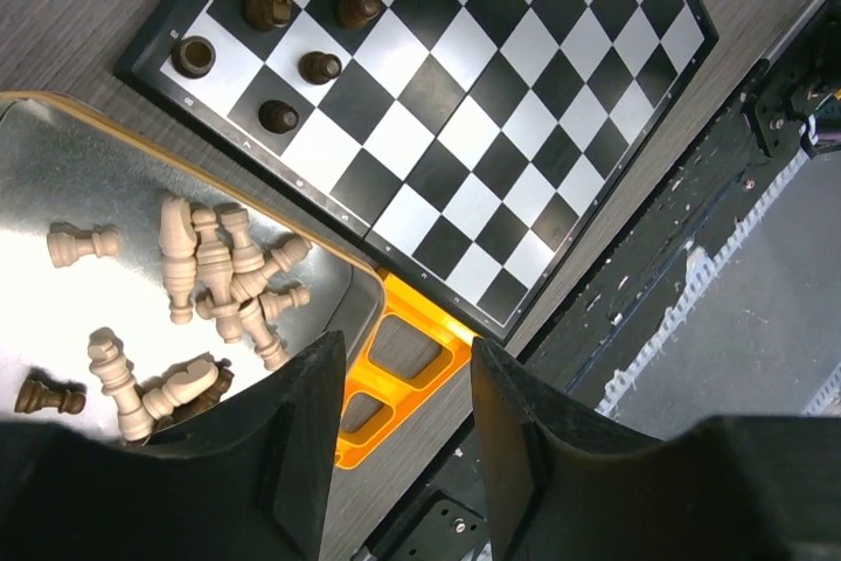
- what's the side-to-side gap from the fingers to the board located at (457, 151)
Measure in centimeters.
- Right 2.9 cm
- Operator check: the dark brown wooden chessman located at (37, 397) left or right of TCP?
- Left
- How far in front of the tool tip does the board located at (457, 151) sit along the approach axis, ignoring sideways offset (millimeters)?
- About 171 mm
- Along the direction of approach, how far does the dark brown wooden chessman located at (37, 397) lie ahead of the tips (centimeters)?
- About 3.0 cm
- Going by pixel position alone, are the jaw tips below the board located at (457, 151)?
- Yes
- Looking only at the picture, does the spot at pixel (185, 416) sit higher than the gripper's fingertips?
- No
